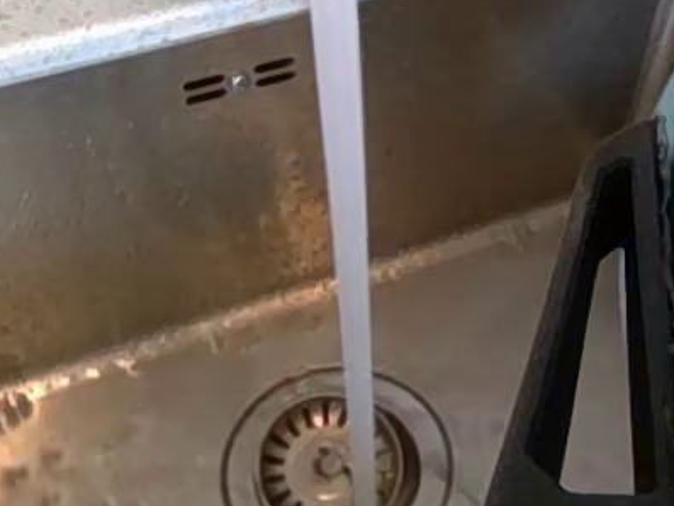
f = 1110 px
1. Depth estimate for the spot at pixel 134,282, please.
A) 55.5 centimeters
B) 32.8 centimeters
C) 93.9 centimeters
A
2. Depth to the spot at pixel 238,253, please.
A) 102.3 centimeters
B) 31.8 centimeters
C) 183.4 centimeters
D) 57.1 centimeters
D
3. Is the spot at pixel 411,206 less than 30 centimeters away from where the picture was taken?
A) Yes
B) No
B
